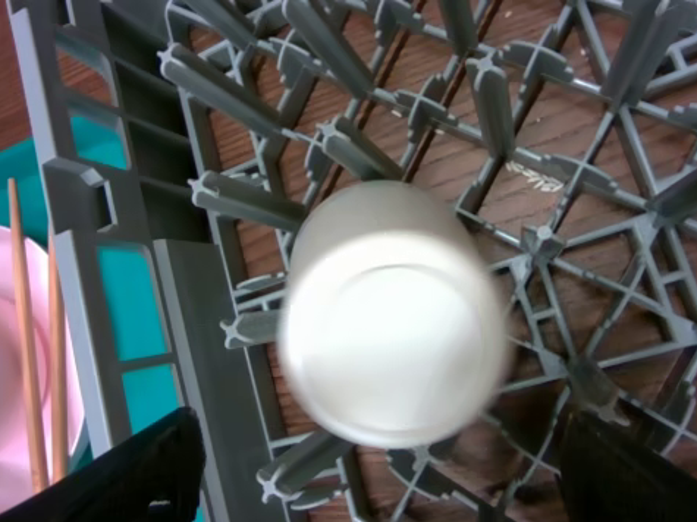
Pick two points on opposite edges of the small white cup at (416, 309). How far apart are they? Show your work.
Physical size ≈ 5.3 cm
Edges: (281, 335), (496, 294)
Apparent size = √((496 - 281)² + (335 - 294)²) = 219 px
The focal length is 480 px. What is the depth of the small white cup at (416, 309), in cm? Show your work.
Distance = focal length · physical size / apparent size = 480 · 5.3 / 219 = 11.6 cm
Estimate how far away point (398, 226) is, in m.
0.11
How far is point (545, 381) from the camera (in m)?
0.20
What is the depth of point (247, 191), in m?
0.19
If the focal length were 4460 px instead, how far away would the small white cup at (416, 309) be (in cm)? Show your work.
Distance = focal length · physical size / apparent size = 4460 · 5.3 / 219 = 107.9 cm
